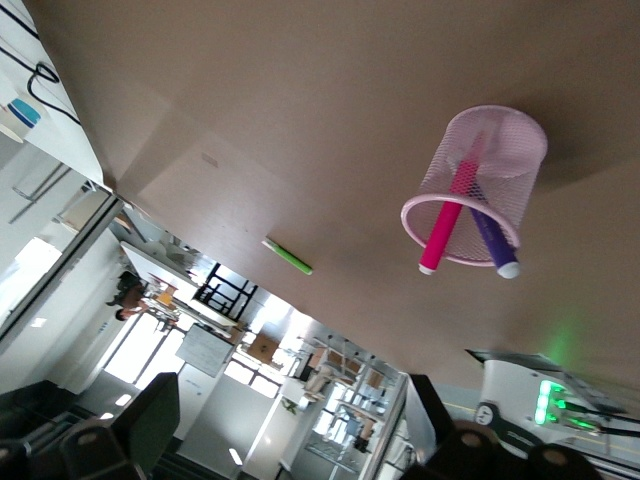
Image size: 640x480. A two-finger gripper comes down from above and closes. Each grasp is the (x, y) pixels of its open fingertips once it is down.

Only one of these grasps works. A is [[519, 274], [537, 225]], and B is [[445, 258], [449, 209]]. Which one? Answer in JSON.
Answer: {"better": "B", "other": "off_balance"}

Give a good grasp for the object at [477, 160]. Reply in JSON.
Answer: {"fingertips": [[391, 196], [464, 246]]}

